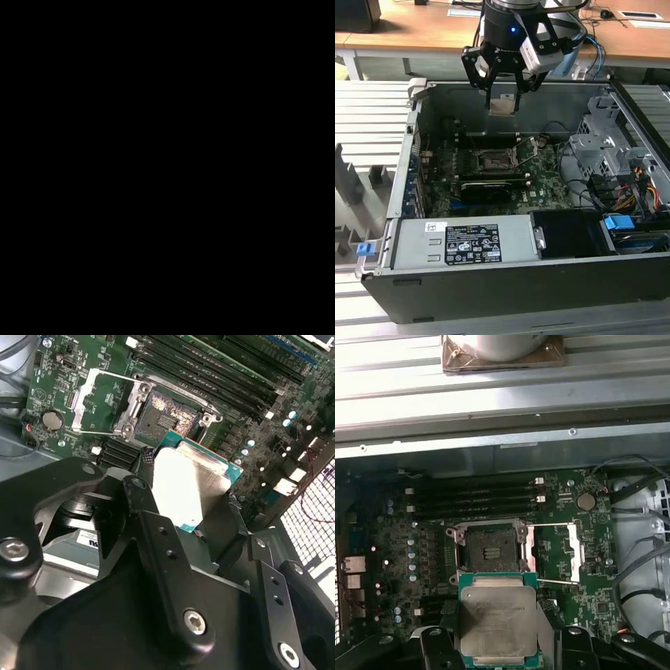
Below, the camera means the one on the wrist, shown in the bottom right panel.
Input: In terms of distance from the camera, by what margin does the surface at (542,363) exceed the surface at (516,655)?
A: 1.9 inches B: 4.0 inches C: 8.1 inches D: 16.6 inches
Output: C: 8.1 inches
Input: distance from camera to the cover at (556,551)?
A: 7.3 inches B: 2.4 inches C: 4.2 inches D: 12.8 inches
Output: D: 12.8 inches
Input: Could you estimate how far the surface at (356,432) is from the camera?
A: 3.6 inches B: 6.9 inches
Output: B: 6.9 inches
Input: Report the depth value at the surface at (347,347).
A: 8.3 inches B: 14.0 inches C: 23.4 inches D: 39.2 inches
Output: B: 14.0 inches
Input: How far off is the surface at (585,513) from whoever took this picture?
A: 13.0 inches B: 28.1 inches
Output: A: 13.0 inches
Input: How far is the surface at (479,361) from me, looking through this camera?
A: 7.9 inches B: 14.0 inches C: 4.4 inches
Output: B: 14.0 inches
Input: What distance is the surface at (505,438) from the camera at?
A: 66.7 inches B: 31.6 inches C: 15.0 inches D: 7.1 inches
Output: D: 7.1 inches
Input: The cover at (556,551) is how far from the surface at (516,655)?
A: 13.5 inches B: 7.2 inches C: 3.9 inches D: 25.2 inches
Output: B: 7.2 inches
